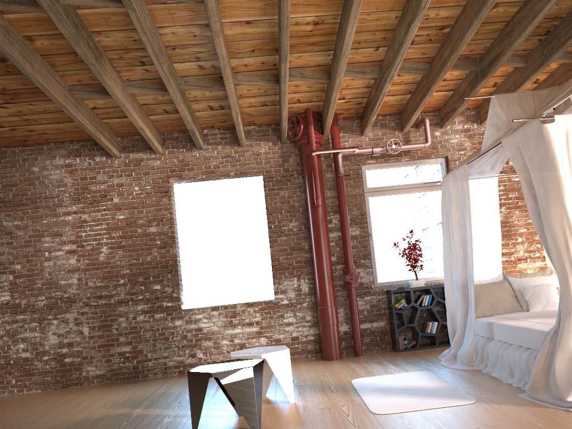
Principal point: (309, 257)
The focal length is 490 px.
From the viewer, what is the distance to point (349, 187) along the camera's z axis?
23.2 ft

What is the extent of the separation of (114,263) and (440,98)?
198 inches

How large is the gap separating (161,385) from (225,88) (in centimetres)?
363

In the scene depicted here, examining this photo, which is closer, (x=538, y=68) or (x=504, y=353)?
(x=504, y=353)

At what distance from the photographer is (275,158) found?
702 centimetres

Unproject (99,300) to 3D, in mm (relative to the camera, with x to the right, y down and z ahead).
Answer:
(-2896, 591, 6757)

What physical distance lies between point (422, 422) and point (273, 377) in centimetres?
266

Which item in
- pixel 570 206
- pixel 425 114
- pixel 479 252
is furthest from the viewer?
pixel 425 114

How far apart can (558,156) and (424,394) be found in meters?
2.17

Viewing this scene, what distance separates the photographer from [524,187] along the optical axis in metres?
4.01

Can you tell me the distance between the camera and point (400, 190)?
23.6 feet

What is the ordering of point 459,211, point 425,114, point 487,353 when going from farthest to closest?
point 425,114 → point 459,211 → point 487,353

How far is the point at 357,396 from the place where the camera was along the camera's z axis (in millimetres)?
4457

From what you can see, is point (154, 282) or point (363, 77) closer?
point (363, 77)

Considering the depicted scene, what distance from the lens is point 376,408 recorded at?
3.94 metres

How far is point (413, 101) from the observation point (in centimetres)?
646

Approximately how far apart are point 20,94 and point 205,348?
3772 mm

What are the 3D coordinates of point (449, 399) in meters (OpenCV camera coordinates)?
(1.13, 1.15, 3.99)

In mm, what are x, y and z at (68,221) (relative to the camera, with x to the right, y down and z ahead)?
(-3335, -491, 6782)

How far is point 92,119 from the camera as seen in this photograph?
19.5ft

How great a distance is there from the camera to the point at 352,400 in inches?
170

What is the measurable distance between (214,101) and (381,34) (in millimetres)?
2237

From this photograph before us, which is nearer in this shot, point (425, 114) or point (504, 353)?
point (504, 353)
